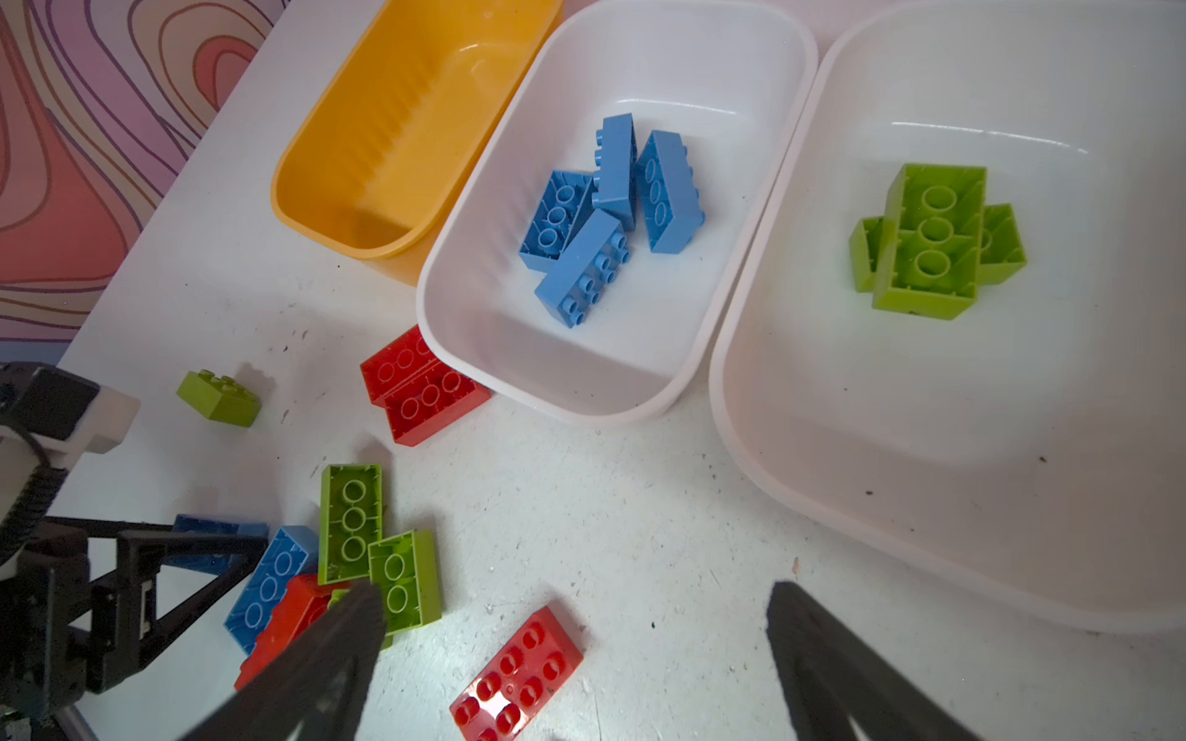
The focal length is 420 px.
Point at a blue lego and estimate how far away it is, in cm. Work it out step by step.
Pixel: (673, 214)
Edges: (655, 130), (681, 250)
Span in the image = √((681 − 655)² + (250 − 130)²) = 123 px
Physical span ≈ 7.1 cm
Distance from the camera = focal length × physical span ÷ span in the image = 420 × 7.1 ÷ 123 = 24.2 cm
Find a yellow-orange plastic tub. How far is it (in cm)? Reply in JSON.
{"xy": [372, 171], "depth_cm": 36.7}
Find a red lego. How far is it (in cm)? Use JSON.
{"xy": [537, 662], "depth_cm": 20.8}
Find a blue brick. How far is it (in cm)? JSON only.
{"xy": [290, 557], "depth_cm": 26.3}
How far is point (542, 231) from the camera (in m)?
0.284
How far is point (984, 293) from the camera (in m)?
0.214
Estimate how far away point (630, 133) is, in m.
0.267
